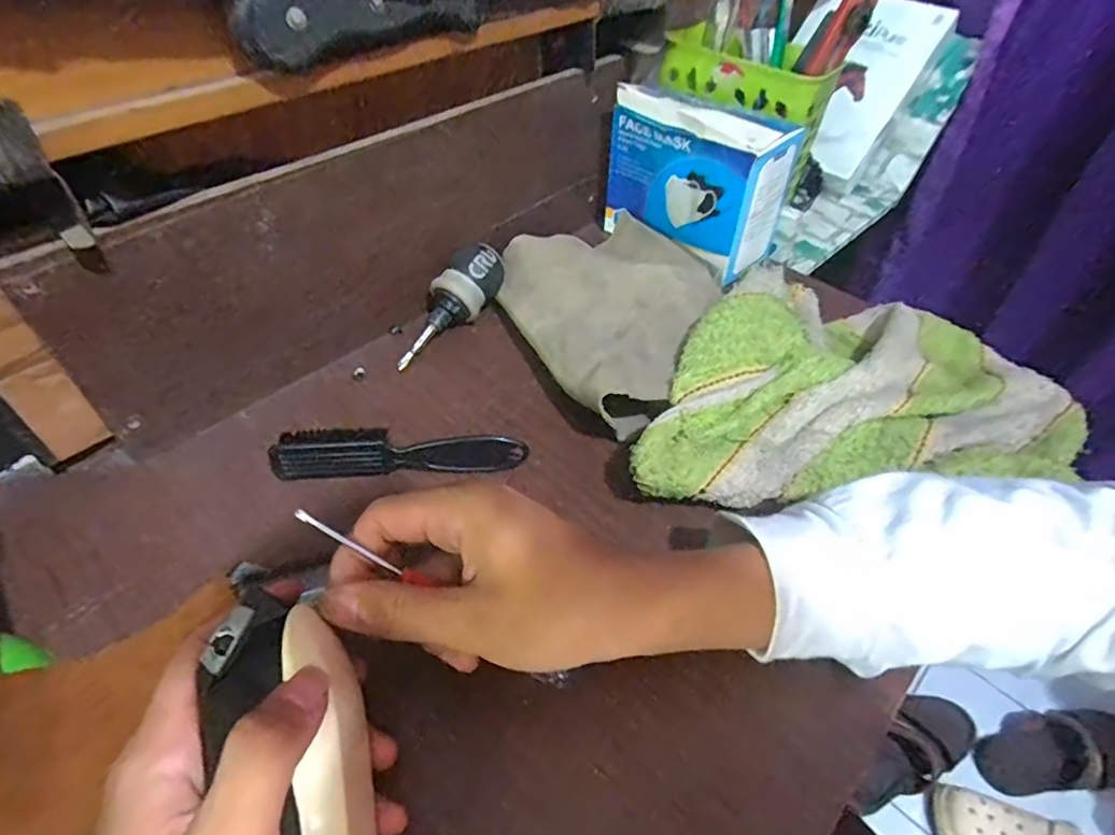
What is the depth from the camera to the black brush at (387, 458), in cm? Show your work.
Opposite edges: (268, 456), (528, 446)
Real span across the line of sight ≈ 14.8 cm
Span in the image = √((528 - 268)² + (456 - 446)²) = 260 px
Focal length ≈ 600 px
Depth = focal length · real span / span in the image = 600 · 14.8 / 260 = 34.2 cm
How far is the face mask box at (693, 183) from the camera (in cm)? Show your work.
Opposite edges: (609, 154), (785, 201)
Real span across the line of sight ≈ 14.2 cm
Span in the image = √((785 - 609)² + (201 - 154)²) = 182 px
Depth = focal length · real span / span in the image = 600 · 14.2 / 182 = 46.8 cm
